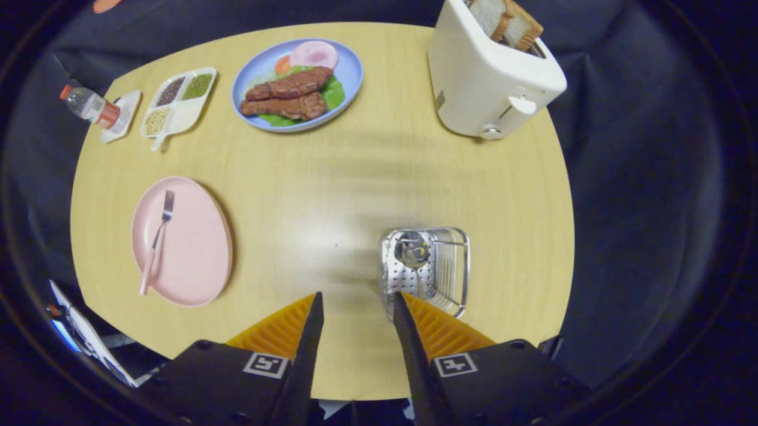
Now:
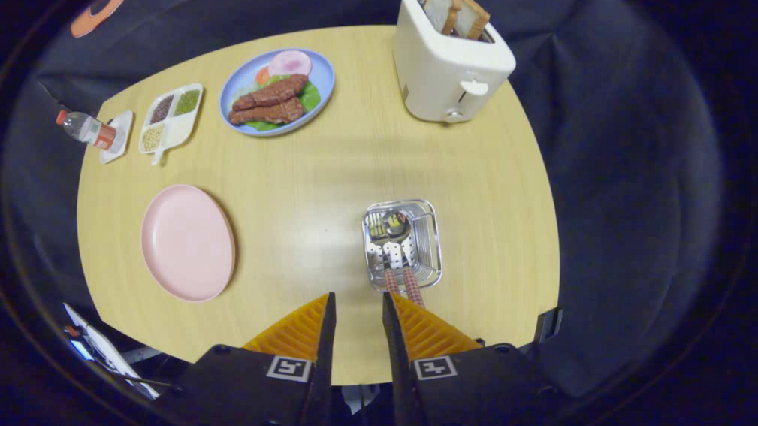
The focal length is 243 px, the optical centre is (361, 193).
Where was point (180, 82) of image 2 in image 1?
[194, 64]
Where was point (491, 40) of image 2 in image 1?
[541, 54]
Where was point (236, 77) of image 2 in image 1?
[253, 64]
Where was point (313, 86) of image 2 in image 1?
[338, 82]
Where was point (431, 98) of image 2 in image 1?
[472, 111]
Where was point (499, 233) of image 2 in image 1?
[517, 260]
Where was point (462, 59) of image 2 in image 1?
[514, 72]
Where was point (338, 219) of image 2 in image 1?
[351, 231]
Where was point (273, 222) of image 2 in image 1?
[278, 229]
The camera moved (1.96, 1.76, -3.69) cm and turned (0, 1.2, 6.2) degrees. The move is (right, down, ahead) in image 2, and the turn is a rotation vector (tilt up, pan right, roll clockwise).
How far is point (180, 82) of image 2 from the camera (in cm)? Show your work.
Same point in image 1: (194, 64)
Lens distortion: too large to triangulate
Depth ≈ 38.4 cm
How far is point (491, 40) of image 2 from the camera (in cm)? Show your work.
Same point in image 1: (541, 54)
Lens distortion: too large to triangulate
Depth ≈ 21.6 cm
